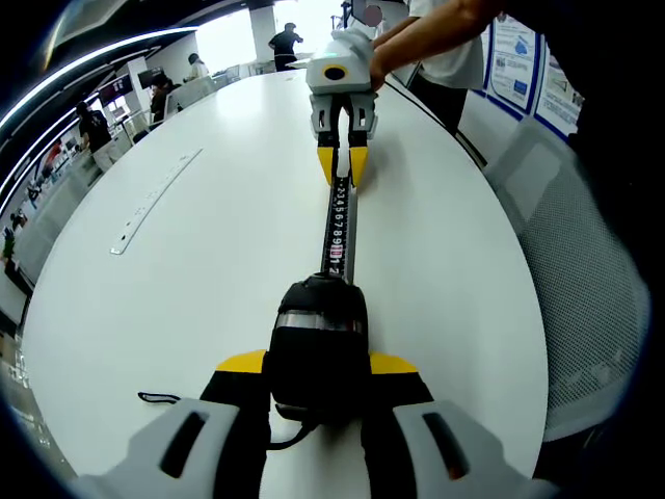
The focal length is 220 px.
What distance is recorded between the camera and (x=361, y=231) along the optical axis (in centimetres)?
23.0

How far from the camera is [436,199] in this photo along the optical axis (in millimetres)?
260

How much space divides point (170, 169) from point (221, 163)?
0.147 meters

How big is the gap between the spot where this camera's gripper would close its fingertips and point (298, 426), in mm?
74

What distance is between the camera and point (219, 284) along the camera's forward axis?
0.198 meters

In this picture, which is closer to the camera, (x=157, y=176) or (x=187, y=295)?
(x=187, y=295)

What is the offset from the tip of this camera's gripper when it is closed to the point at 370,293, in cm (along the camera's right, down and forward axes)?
(3.6, -2.2, 7.1)

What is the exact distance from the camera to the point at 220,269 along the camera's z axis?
8.17 inches

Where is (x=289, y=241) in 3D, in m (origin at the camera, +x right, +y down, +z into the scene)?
(-0.037, -0.011, 0.225)

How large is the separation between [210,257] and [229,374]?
168 millimetres

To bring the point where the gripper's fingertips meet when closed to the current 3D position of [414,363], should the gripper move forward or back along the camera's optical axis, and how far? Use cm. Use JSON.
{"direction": "forward", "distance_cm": 3.2}

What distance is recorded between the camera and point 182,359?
151mm

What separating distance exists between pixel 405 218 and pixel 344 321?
0.187 meters

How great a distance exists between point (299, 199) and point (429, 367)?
230 millimetres

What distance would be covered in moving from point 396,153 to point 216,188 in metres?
0.296

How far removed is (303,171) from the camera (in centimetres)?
30.4

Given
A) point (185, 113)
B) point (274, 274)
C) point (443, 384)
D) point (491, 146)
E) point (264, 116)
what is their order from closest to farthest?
point (443, 384), point (274, 274), point (264, 116), point (185, 113), point (491, 146)

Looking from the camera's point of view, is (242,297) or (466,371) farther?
(242,297)

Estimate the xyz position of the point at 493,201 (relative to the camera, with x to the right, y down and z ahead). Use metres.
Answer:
(0.260, -0.079, 0.260)

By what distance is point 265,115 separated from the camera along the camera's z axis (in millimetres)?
495

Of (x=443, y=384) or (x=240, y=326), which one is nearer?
(x=443, y=384)

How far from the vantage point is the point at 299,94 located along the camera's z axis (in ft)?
2.117

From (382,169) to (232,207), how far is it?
8.59 inches

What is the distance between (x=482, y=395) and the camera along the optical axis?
0.120m

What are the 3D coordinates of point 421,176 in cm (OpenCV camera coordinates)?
(14.3, -11.3, 29.1)

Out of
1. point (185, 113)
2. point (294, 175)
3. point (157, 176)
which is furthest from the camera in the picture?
point (185, 113)

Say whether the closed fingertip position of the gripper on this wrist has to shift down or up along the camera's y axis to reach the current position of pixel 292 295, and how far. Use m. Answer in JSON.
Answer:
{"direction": "up", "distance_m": 0.039}
